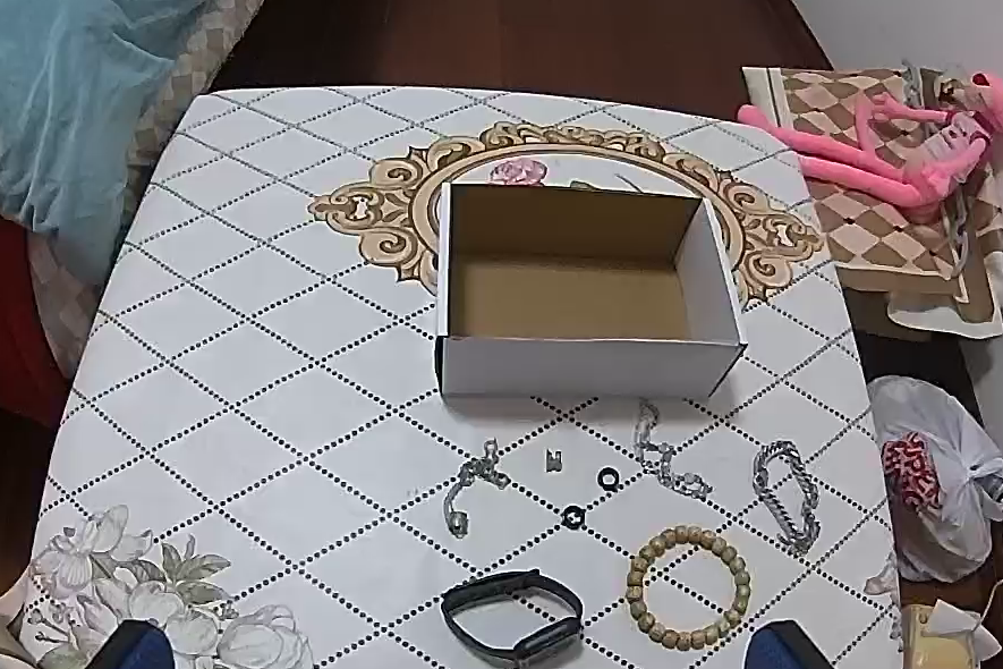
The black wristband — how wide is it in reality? roughly 6.7 centimetres
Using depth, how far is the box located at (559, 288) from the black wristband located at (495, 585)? Approximately 21.6 centimetres.
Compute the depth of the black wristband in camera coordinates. 37.9 centimetres from the camera.
